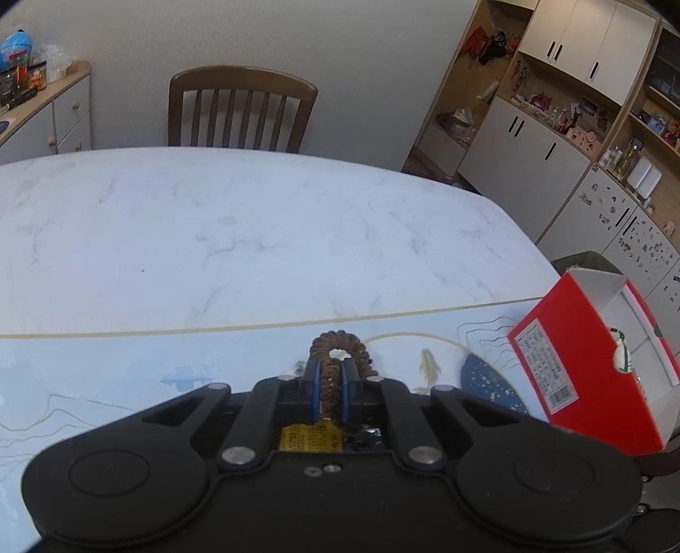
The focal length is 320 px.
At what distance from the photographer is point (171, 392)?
182 mm

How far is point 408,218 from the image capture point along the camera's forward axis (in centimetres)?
42.4

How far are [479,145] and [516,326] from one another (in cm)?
245.7

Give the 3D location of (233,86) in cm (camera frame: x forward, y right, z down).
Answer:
(76.0, -29.6, -60.0)

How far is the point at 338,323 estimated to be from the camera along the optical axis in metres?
0.266

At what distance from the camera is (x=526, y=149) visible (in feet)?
5.942

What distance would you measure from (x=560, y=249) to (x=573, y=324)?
194.6 cm

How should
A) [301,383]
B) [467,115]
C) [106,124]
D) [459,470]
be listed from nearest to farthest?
[459,470] → [301,383] → [106,124] → [467,115]

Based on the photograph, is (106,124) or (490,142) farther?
(490,142)

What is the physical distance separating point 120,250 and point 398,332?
0.877 ft

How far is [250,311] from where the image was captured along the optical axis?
24.7 centimetres

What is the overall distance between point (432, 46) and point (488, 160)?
1.503 m

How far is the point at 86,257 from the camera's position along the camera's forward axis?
224 mm

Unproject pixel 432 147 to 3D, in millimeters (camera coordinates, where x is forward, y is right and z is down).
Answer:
(2714, 940, -1363)

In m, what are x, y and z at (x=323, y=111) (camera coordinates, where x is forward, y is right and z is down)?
(1.031, -0.040, -0.653)

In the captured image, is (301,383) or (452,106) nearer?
(301,383)

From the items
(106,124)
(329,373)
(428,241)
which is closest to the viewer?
(329,373)

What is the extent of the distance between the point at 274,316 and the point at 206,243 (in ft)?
0.333

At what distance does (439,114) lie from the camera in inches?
101.31

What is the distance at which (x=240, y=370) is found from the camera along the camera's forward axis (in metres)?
0.211

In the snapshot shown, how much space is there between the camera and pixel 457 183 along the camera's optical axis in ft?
7.930

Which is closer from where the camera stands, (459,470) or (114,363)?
(459,470)

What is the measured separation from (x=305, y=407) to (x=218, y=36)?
1.066 metres
